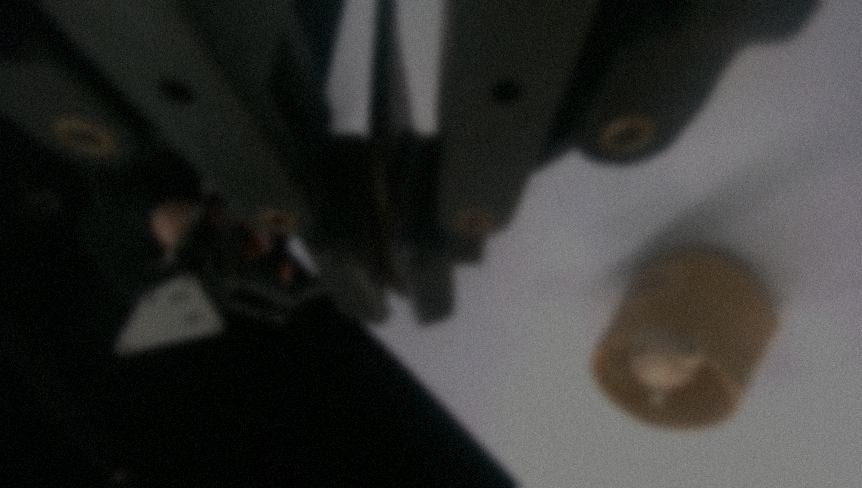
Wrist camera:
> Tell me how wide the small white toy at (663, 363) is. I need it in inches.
about 1.1 in
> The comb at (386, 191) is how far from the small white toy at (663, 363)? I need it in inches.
about 6.8 in
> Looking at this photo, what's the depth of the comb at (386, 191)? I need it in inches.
about 3.6 in
